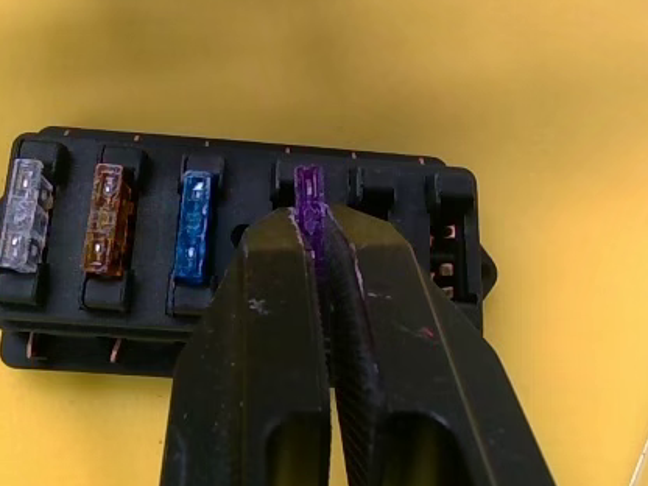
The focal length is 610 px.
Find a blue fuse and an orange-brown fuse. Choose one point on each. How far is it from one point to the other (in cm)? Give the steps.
Blue fuse: pixel (197, 228), depth ≈ 11.5 cm
Orange-brown fuse: pixel (108, 220), depth ≈ 11.4 cm
Offset in the image plane ≈ 1.7 cm
Depth offset = 11.5 - 11.4 = 0.1 cm
Straight-line distance = √(offset in the image plane² + depth offset²) = √(1.7² + 0.1²) = 1.7 cm
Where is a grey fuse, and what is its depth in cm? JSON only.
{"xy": [25, 214], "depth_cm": 11.3}
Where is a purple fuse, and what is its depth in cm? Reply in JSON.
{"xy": [310, 211], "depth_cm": 10.1}
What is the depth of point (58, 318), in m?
0.11
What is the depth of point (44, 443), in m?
0.12
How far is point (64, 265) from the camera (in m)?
0.12
